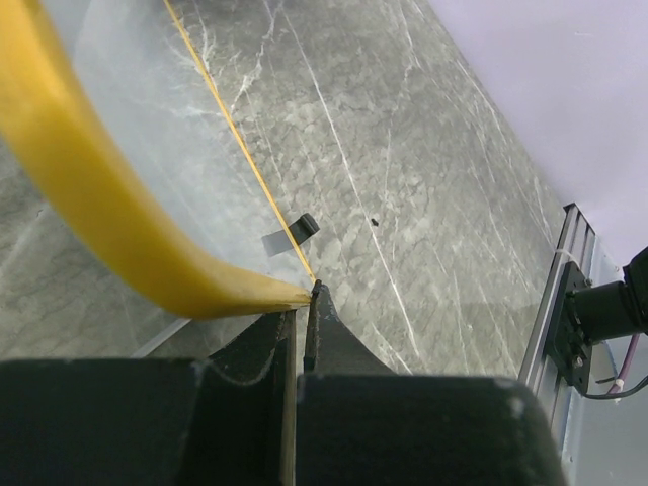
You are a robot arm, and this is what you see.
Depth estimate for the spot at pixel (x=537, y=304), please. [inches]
roughly 18.0 in
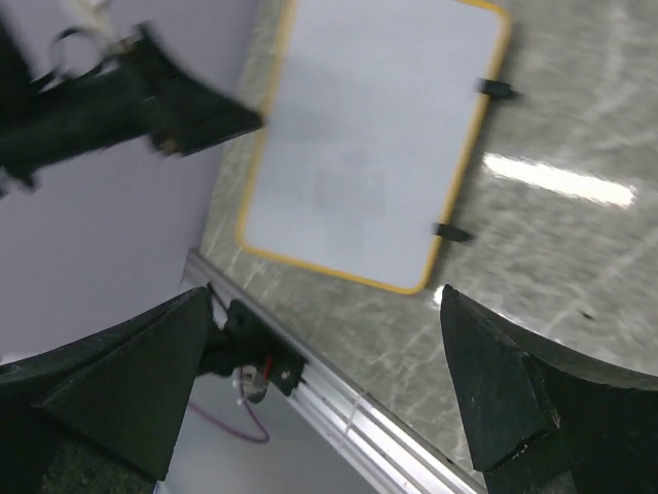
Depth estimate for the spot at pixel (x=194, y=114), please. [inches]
roughly 13.2 in
